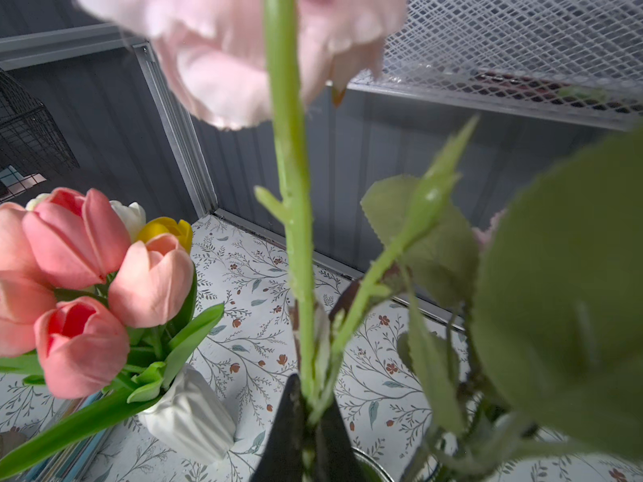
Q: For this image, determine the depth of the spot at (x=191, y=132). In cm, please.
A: About 56 centimeters.
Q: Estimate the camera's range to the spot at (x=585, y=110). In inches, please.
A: Approximately 6 inches.
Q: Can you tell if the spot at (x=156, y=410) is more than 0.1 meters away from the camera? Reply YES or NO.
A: YES
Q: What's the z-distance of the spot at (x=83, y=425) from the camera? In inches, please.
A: Its depth is about 7 inches.
